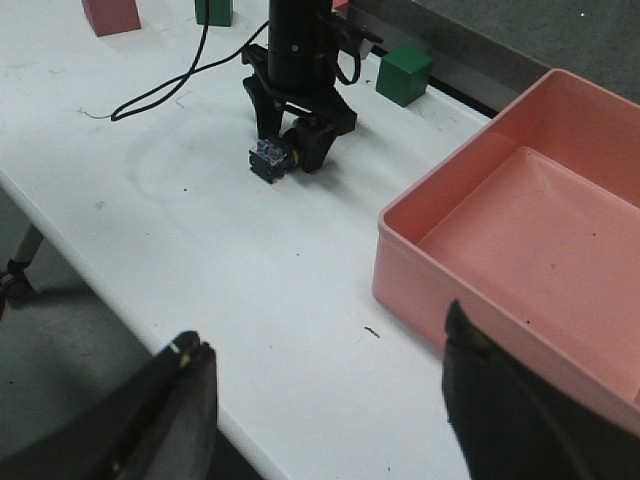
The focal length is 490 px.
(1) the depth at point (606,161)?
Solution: Approximately 0.529 m.
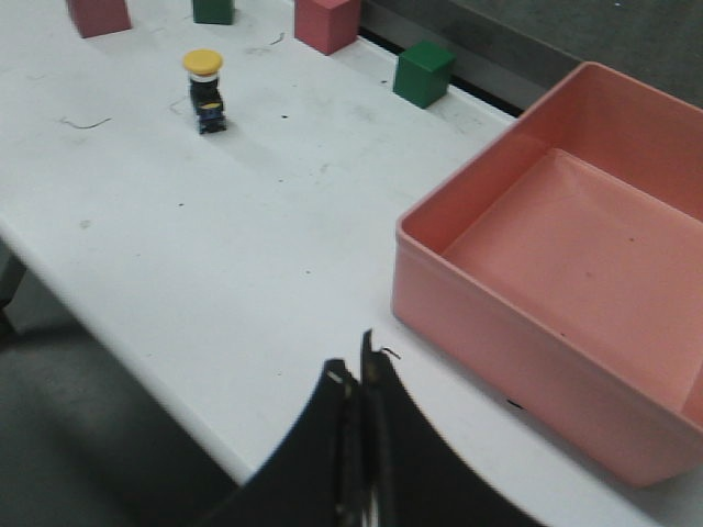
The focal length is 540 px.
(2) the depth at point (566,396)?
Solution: Approximately 0.352 m.
